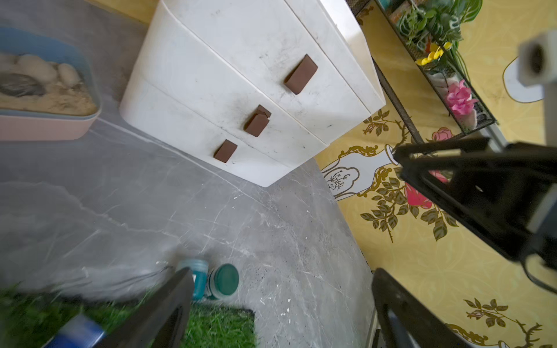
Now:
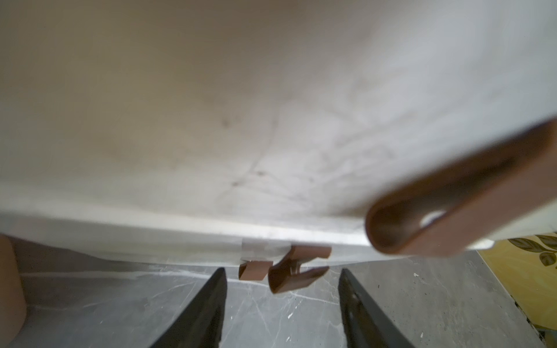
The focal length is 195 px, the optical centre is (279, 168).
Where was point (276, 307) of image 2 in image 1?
[228, 191]
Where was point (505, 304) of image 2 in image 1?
[353, 245]
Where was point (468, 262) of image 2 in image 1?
[338, 219]
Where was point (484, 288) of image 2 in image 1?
[344, 234]
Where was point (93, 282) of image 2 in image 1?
[123, 133]
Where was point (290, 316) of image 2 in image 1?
[235, 198]
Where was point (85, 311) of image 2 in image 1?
[119, 144]
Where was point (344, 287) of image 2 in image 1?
on the gripper
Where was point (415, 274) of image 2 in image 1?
[307, 211]
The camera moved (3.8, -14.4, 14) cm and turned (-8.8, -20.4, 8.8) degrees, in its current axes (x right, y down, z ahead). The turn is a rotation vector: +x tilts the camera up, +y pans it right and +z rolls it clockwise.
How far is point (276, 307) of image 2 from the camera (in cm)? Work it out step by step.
Match in image 1: (228, 191)
Lens distortion: small, but non-square pixels can throw off triangulation
Depth by eye ≈ 19.6 cm
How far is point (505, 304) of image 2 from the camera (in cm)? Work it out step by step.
Match in image 1: (353, 245)
Lens distortion: small, but non-square pixels can throw off triangulation
Depth by eye ≈ 33.9 cm
